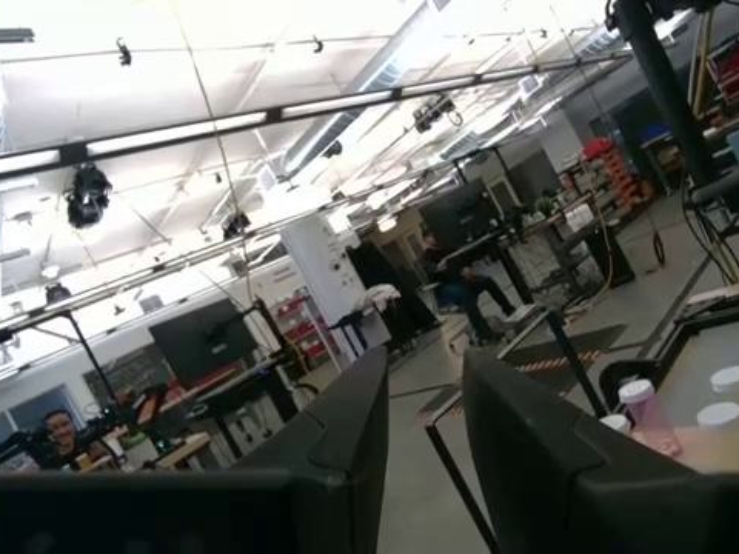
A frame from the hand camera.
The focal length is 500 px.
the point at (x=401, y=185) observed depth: 5.07 m
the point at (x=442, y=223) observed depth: 4.34 m
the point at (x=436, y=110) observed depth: 4.93 m
